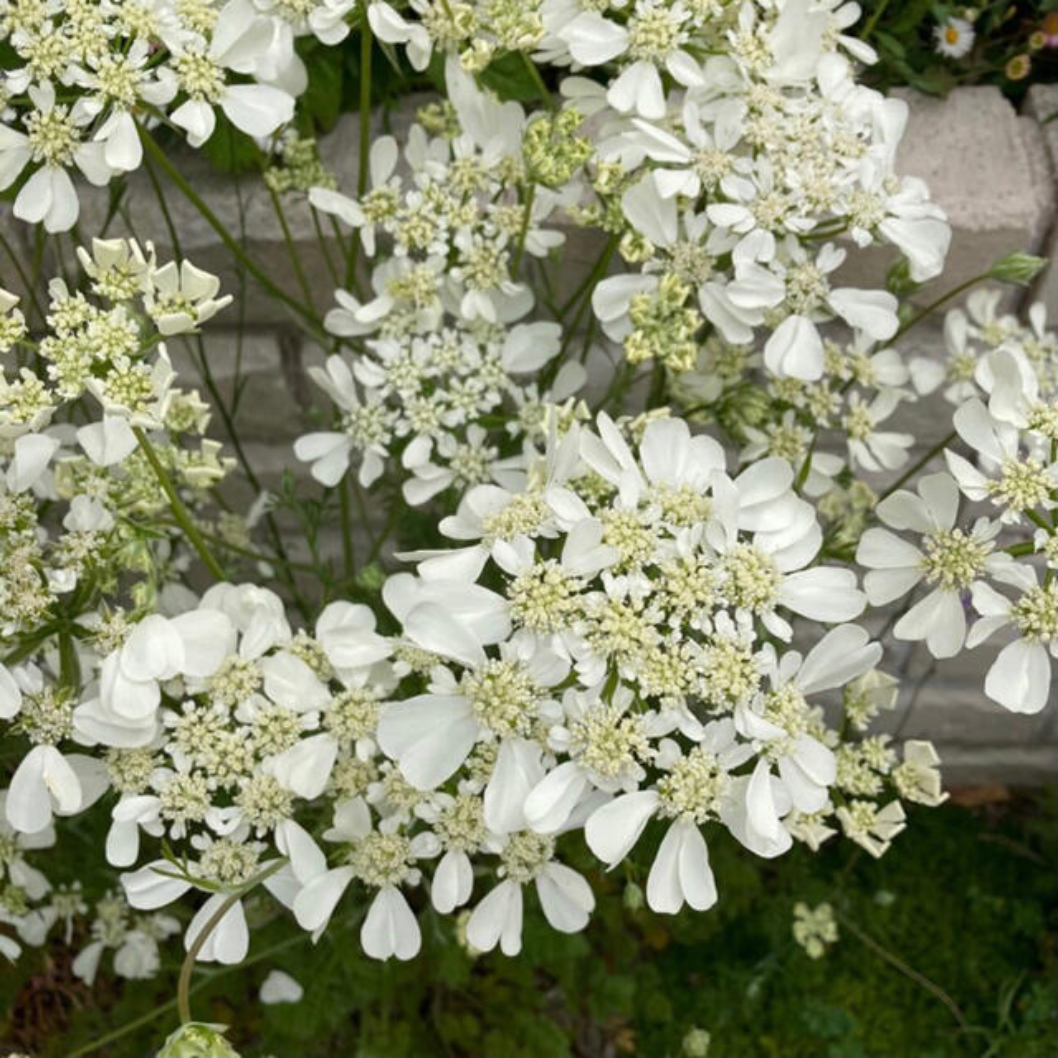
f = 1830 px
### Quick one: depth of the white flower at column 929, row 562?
About 37.9 centimeters.

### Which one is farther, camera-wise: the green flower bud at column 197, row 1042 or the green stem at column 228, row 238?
It's the green stem.

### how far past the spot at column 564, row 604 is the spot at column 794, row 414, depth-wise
Estimated 9.7 centimeters.

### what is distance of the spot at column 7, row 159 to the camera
37.8 centimeters.

